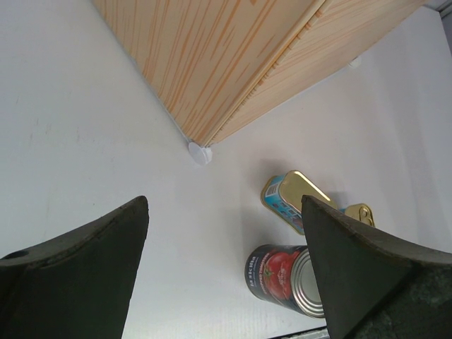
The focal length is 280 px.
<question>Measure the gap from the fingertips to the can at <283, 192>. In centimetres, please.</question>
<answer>About 22.9 centimetres.</answer>
